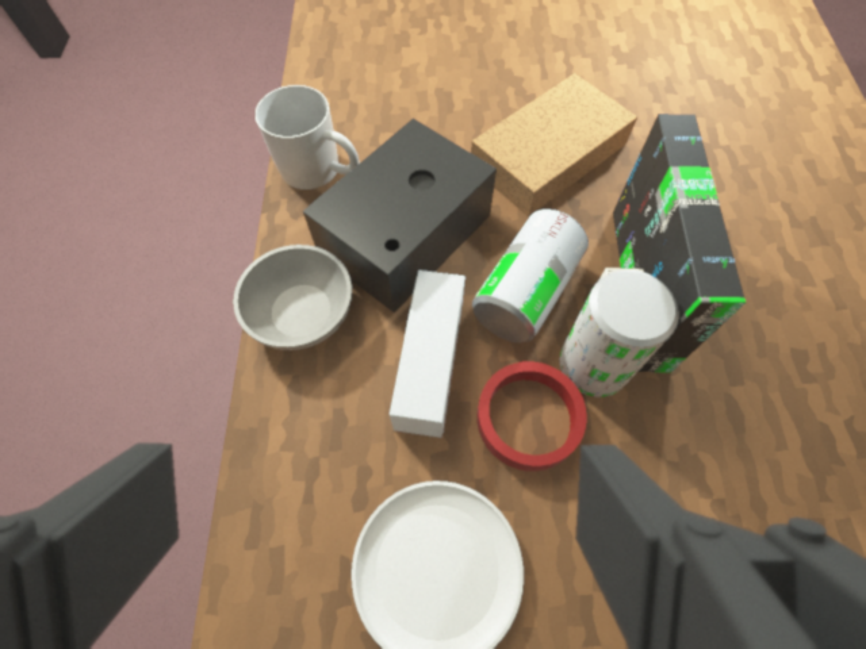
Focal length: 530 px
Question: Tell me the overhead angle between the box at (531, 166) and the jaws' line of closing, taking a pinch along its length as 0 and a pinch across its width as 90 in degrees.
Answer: 41°

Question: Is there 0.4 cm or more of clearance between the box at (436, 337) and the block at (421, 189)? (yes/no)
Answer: yes

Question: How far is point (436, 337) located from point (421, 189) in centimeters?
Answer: 15.3 cm

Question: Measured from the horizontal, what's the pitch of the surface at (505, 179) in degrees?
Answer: 89°

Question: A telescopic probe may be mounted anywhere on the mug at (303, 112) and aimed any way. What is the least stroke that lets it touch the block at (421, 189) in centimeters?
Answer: 2.5 cm

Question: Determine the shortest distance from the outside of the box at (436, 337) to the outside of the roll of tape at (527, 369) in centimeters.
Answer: 2.8 cm

